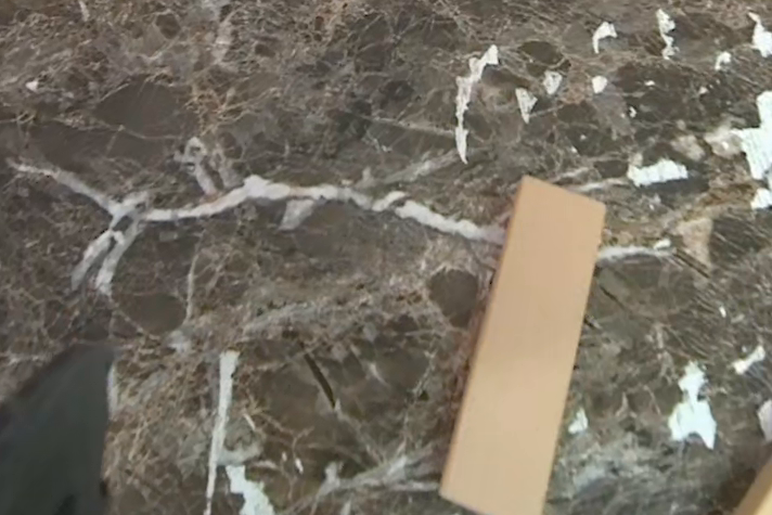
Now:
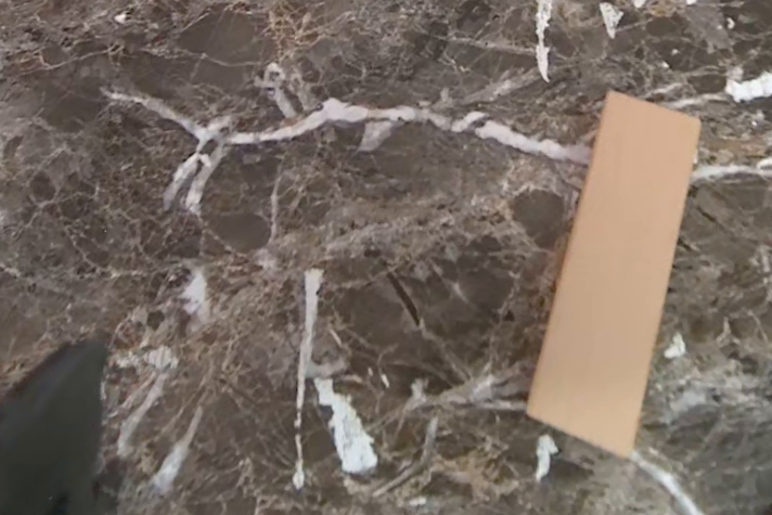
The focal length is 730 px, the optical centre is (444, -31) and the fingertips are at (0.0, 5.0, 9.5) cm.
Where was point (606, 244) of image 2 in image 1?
[518, 322]
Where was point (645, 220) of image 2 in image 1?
[555, 298]
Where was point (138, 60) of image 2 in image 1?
[49, 130]
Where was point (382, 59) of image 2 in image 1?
[306, 136]
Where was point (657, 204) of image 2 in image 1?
[566, 283]
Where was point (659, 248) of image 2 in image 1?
[567, 325]
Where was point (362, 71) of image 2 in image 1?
[285, 148]
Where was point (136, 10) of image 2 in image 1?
[49, 77]
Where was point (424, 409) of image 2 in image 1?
[337, 493]
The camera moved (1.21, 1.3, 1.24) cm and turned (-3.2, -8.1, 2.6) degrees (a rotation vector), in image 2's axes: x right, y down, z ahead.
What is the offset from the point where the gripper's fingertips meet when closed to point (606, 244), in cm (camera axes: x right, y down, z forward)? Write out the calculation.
In image 1: (518, 322)
Lens distortion: small, but non-square pixels can throw off triangulation
Depth ≈ 20.9 cm
Right of the camera ≈ 4.6 cm
Down from the camera ≈ 7.4 cm
Offset = (right, down, depth) − fingertips = (4.6, 7.4, 20.9) − (0.0, 5.0, 9.5) = (4.6, 2.4, 11.4) cm
Would the fingertips close on that exact spot? no
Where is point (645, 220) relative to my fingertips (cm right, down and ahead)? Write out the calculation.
In image 1: (555, 298)
Lens distortion: small, but non-square pixels can throw off triangulation
Depth ≈ 21.0 cm
Right of the camera ≈ 5.8 cm
Down from the camera ≈ 6.8 cm
Offset = (right, down, depth) − fingertips = (5.8, 6.8, 21.0) − (0.0, 5.0, 9.5) = (5.8, 1.8, 11.5) cm
Would the fingertips close on that exact spot? no
